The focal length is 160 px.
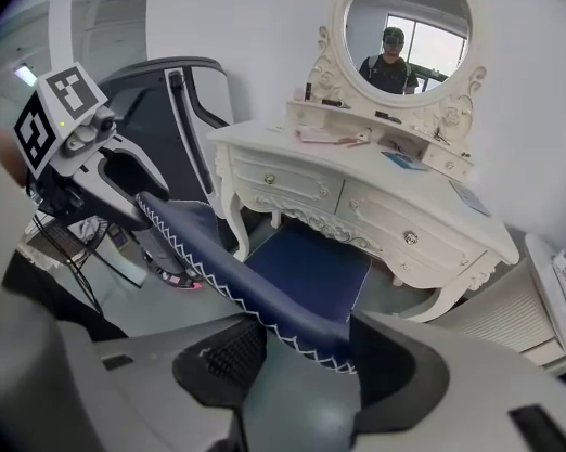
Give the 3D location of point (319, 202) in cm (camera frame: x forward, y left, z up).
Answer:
(44.8, -10.0, 6.7)

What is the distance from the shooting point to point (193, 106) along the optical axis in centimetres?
54.8

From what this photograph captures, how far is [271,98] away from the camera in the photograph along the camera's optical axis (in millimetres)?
712

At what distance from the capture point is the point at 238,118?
2.925 feet

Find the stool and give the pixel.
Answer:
[307, 267]

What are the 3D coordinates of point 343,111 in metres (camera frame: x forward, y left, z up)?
(0.481, -0.196, 0.402)

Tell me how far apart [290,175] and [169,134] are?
510 millimetres

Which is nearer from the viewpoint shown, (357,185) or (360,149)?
(357,185)

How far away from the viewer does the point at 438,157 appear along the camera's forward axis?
370 mm

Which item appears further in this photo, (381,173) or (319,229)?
(319,229)

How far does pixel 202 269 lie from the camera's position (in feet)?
0.32

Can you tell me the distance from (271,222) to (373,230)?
92.9 cm

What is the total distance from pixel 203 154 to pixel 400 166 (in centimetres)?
75.8

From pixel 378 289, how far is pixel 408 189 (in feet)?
2.73

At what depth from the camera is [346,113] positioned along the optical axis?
0.48 metres

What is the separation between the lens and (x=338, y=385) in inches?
21.91

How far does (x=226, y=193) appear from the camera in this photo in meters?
0.68

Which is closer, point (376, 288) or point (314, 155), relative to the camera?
point (314, 155)
